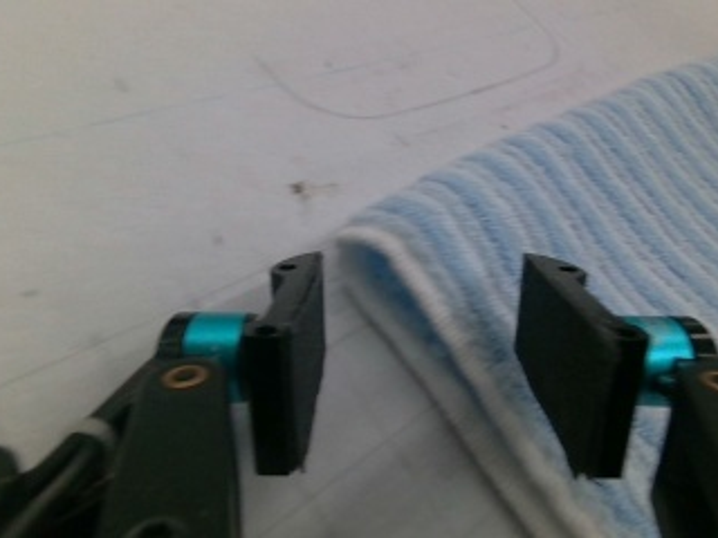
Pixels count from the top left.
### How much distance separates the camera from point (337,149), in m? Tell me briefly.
The camera is separated from point (337,149) by 0.145 metres.

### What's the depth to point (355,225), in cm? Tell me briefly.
Measured from the camera, point (355,225) is 10.9 centimetres away.

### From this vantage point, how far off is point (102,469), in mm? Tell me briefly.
Measured from the camera, point (102,469) is 64 millimetres away.

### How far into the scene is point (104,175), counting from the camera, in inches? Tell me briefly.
In this image, the depth of point (104,175) is roughly 4.7 inches.

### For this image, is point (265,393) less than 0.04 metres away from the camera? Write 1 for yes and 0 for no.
0

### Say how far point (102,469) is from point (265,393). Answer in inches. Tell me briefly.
The segment joining point (102,469) and point (265,393) has a length of 0.9 inches.

